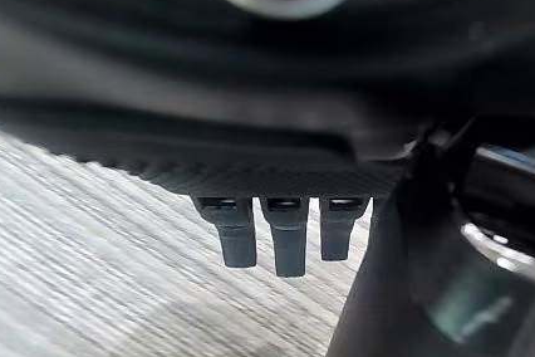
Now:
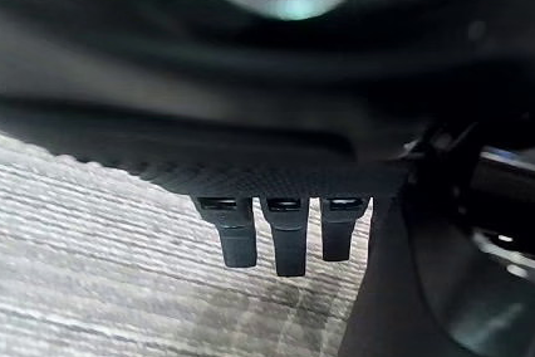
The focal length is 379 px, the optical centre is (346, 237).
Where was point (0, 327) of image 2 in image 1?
out of view
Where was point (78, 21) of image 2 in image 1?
on the gripper
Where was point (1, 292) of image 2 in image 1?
out of view
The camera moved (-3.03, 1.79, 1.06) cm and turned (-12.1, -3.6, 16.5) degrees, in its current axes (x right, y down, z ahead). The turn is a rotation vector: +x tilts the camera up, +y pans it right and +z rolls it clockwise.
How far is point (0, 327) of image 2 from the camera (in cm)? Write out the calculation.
Same point in image 1: out of view, so can't triangulate
Depth by eye ≈ 17.0 cm
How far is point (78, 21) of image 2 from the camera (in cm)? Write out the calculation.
Same point in image 1: it moves with the camera, so can't triangulate
Depth by eye ≈ 4.3 cm
